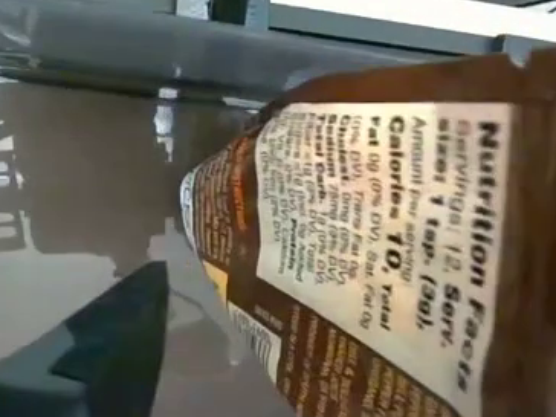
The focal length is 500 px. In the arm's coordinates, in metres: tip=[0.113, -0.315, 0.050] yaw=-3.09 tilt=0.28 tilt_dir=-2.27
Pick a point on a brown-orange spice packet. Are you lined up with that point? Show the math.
Brown-orange spice packet: at (413, 240)
Going straight down, the gripper lands at: (262, 279)
Error right in the picture ≈ 0.001 m
Error up in the picture ≈ 0.021 m
Picture right, in the arm's axes = (cos(yaw), sin(yaw)) = (cos(-3.09), sin(-3.09)) = (-0.999, -0.052)
Picture up, in the arm's axes = (-sin(yaw), cos(yaw)) = (0.052, -0.999)
Move = error right · picture right + error up · picture up = 0.001 · (-0.999, -0.052) + 0.021 · (0.052, -0.999) = (0.000, -0.021) m
Goal = tip + move = (0.113, -0.315) + (0.000, -0.021) = (0.113, -0.336) m
Distance to move = √(0.000² + (-0.021)²) = 0.021 m
Lined up (within 0.02 m)? 0.021 ≥ 0.02, so no
